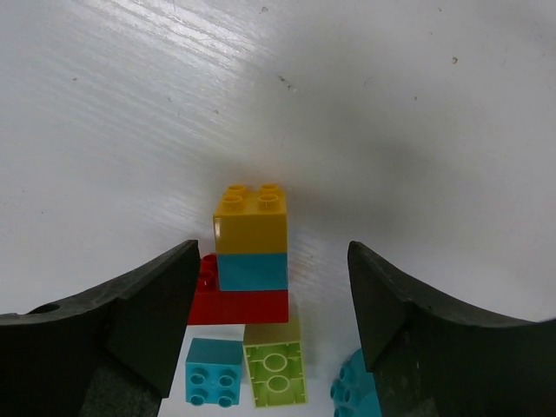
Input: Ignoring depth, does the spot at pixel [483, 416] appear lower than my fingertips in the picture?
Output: Yes.
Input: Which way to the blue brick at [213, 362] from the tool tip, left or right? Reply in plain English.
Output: Left!
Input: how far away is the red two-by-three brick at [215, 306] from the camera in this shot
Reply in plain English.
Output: 16 centimetres, roughly.
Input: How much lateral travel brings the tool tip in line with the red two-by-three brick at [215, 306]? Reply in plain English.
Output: For the red two-by-three brick at [215, 306]: 3 centimetres left.
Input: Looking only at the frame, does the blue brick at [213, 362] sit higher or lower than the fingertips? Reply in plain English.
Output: In the frame, the blue brick at [213, 362] appears lower than the fingertips.
